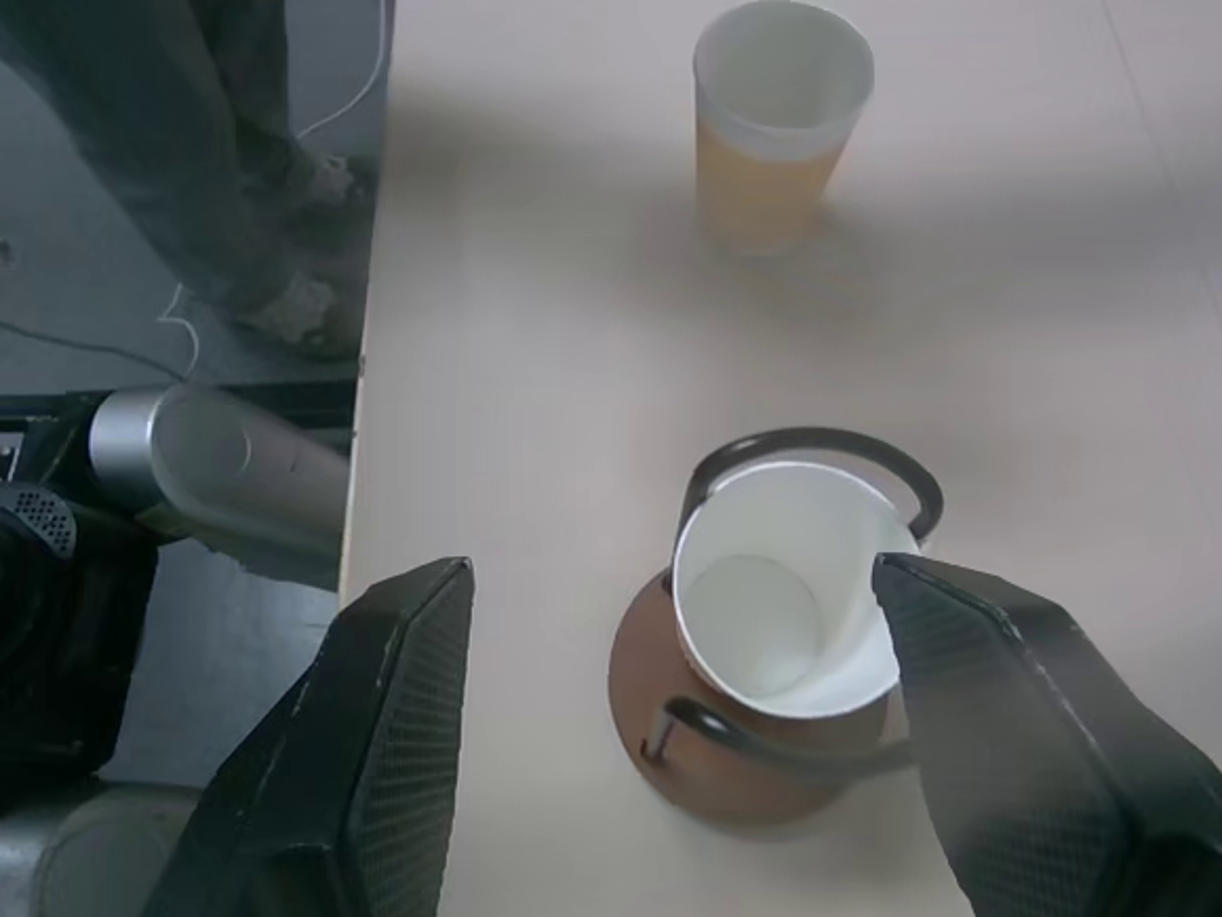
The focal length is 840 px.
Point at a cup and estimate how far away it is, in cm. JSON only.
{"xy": [782, 64], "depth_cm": 34.9}
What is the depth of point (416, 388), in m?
0.370
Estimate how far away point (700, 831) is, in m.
0.297
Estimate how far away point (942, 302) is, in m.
0.378
